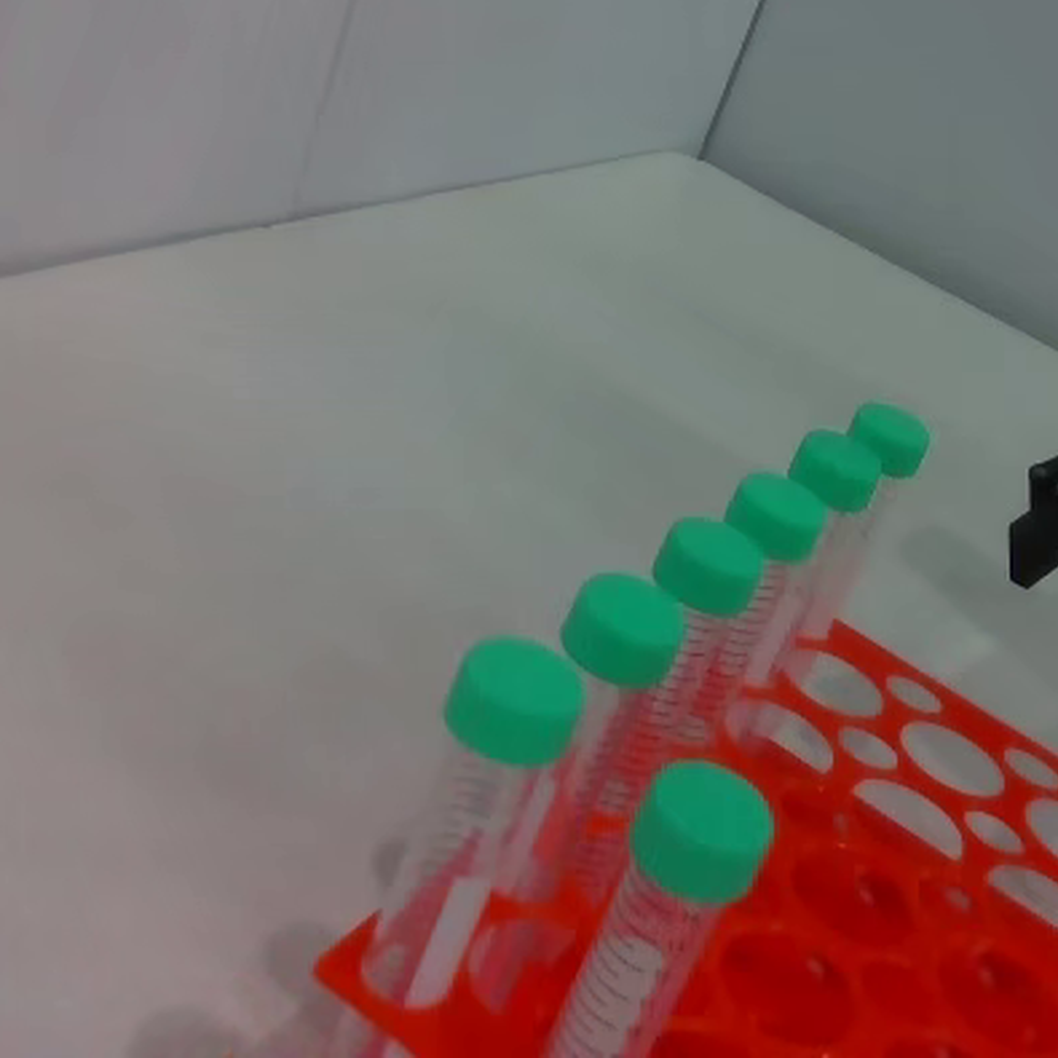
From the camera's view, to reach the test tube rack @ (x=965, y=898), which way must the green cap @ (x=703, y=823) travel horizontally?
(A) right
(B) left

(A)

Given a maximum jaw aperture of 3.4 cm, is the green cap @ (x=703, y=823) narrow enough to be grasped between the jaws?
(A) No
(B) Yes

(B)

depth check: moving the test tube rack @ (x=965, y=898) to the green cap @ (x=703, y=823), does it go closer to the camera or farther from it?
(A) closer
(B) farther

(A)

